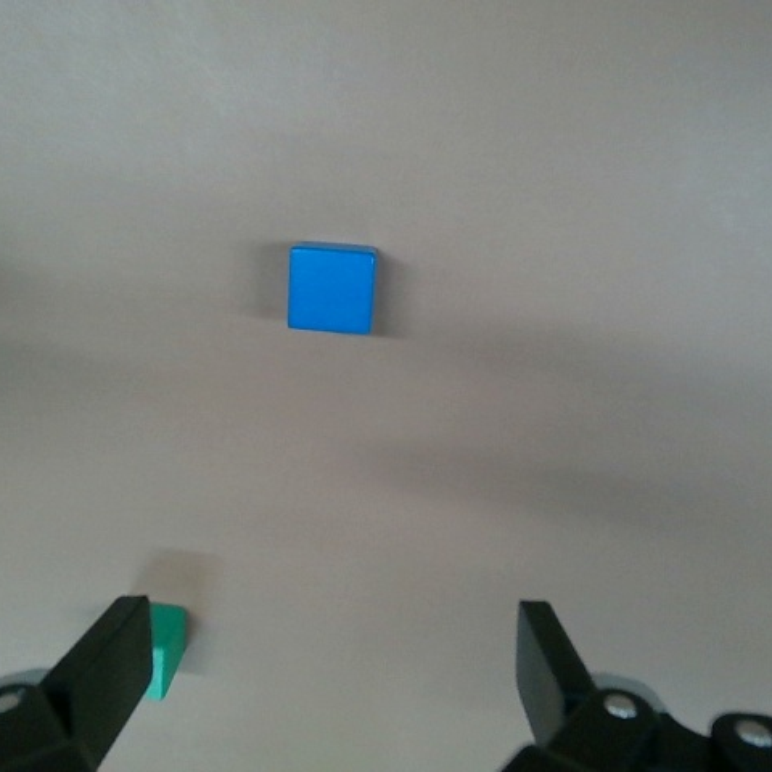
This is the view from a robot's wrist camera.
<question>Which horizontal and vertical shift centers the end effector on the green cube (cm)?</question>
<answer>Left: 15.4 centimetres, down: 15.9 centimetres</answer>
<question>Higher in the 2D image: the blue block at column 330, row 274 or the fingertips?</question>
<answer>The blue block at column 330, row 274</answer>
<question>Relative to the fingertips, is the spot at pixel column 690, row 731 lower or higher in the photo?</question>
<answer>Lower</answer>
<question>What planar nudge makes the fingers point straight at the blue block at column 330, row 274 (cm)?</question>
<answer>Left: 1.8 centimetres, up: 10.3 centimetres</answer>
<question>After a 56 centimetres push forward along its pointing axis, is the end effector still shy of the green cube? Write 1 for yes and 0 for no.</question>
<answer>0</answer>
